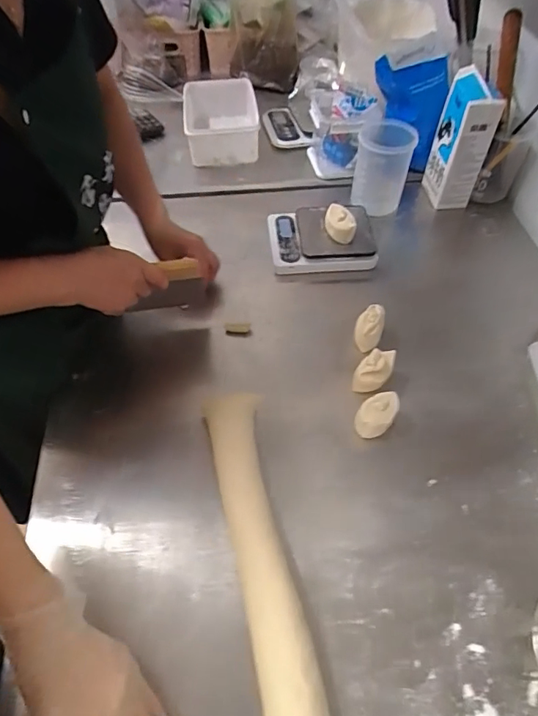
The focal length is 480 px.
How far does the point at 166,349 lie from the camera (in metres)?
0.734

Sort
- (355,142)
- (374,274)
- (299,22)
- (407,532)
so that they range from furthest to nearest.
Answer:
(299,22) → (355,142) → (374,274) → (407,532)

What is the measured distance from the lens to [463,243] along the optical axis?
840 millimetres

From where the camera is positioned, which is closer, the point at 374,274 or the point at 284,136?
the point at 374,274

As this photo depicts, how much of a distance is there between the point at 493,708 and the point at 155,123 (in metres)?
1.151

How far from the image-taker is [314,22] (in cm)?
119.5

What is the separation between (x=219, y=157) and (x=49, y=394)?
0.582m

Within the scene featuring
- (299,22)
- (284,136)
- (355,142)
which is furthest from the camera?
(299,22)

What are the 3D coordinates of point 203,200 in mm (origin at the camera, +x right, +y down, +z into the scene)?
(-126, -302, 926)

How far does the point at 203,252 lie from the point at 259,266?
10.5 centimetres

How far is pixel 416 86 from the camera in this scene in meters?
0.834

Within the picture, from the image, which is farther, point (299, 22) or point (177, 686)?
point (299, 22)

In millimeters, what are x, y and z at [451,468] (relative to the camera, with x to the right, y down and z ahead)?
(226, 137, 598)

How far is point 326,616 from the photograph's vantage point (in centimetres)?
50.2

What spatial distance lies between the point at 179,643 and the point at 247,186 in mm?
779

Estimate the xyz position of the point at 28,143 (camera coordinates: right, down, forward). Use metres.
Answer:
(-0.219, -0.195, 0.438)

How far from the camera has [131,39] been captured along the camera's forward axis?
112.5cm

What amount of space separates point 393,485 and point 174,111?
986 mm

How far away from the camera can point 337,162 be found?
956mm

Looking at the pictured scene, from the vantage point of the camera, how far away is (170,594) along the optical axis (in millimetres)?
521

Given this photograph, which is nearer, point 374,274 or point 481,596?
point 481,596

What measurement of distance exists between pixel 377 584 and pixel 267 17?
1150 mm

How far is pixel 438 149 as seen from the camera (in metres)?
0.856
